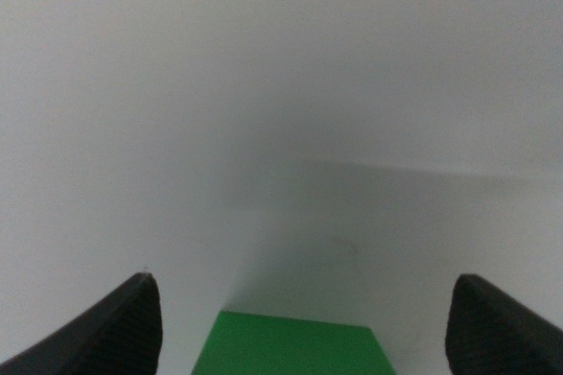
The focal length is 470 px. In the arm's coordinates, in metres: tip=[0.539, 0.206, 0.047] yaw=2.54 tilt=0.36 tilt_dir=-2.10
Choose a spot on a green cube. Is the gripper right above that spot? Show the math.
Green cube: pixel (298, 350)
Going straight down, the gripper lands at: (301, 286)
Error right in the image ≈ -0.001 m
Error up in the image ≈ -0.019 m
Image right, in the arm's axes = (cos(yaw), sin(yaw)) = (cos(2.54), sin(2.54)) = (-0.824, 0.566)
Image up, in the arm's axes = (-sin(yaw), cos(yaw)) = (-0.566, -0.824)
Move = error right × image right + error up × image up = -0.001 × (-0.824, 0.566) + (-0.019) × (-0.566, -0.824) = (0.012, 0.015) m
Target = tip + move = (0.539, 0.206) + (0.012, 0.015) = (0.551, 0.221) m
Distance to move = √(0.012² + 0.015²) = 0.019 m
Lined up (within 0.02 m)? 0.019 < 0.02, so yes
